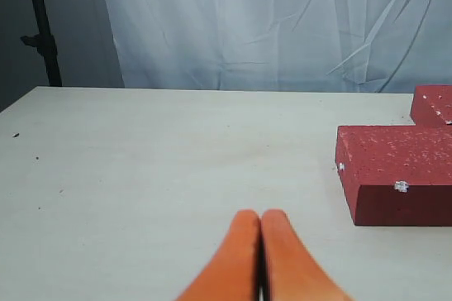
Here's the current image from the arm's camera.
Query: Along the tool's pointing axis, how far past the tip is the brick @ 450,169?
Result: 262 millimetres
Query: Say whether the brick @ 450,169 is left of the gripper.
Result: Nope
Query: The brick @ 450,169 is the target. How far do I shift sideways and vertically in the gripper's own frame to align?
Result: Right 189 millimetres; down 101 millimetres
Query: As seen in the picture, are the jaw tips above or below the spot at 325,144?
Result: Below
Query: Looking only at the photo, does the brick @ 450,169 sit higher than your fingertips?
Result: Yep
